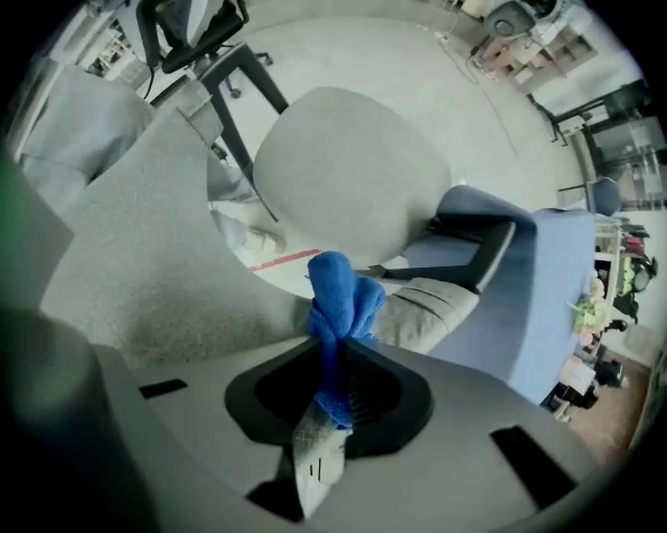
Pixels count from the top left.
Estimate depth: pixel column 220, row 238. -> 207 millimetres.
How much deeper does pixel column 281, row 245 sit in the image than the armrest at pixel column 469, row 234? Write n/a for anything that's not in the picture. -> 564 millimetres.
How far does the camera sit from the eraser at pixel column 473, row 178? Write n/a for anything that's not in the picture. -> n/a
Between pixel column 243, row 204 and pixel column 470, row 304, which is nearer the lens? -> Pixel column 470, row 304.
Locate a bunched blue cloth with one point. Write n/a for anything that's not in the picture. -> column 339, row 297
